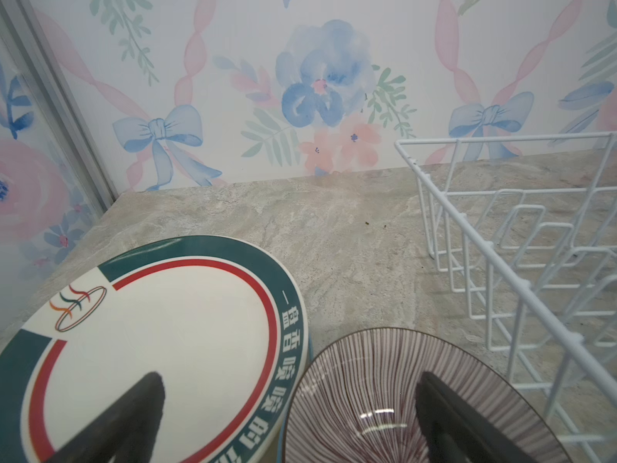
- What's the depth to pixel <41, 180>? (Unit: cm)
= 34.2
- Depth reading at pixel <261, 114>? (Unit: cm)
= 42.9
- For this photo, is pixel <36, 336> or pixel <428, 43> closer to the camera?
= pixel <36, 336>
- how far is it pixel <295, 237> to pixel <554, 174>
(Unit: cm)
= 45.1
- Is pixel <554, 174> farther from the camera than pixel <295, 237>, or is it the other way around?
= pixel <554, 174>
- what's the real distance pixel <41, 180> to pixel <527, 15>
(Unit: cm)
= 74.3
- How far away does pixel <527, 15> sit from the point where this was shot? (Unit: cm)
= 41.6
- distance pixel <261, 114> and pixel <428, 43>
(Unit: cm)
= 27.4
